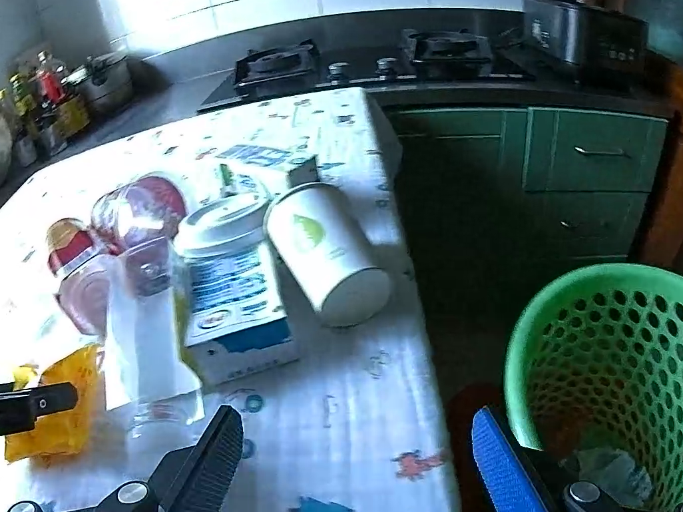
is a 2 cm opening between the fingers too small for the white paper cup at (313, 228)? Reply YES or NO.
YES
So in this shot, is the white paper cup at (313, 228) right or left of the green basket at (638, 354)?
left
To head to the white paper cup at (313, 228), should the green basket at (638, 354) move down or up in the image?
up
